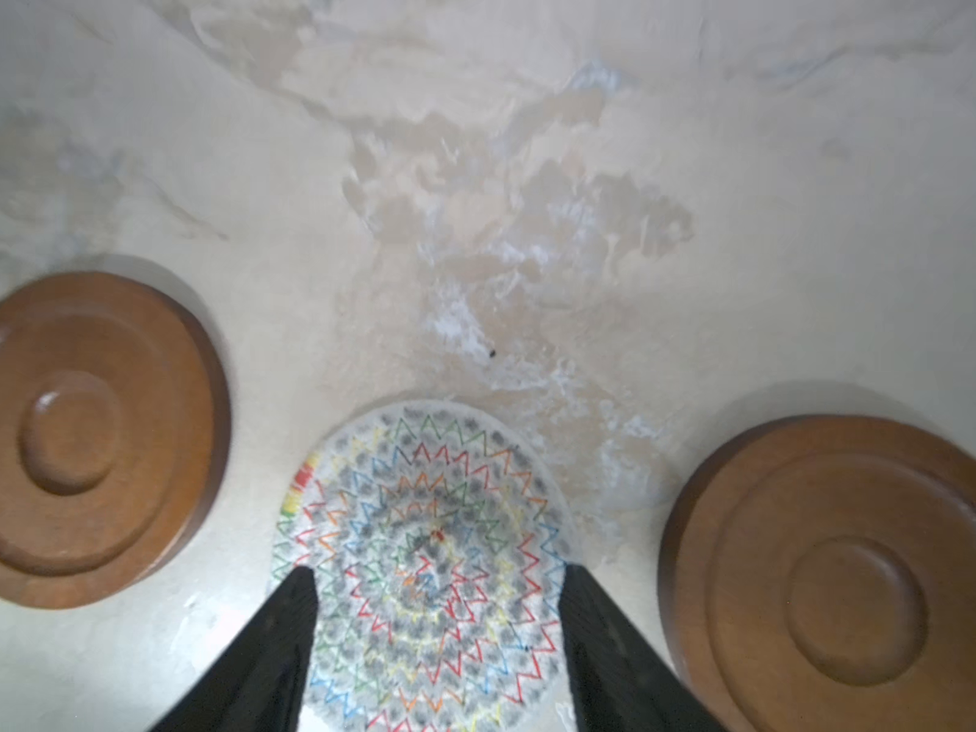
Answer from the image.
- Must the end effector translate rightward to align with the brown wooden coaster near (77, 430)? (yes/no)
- No
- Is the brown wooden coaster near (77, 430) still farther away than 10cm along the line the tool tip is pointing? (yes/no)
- No
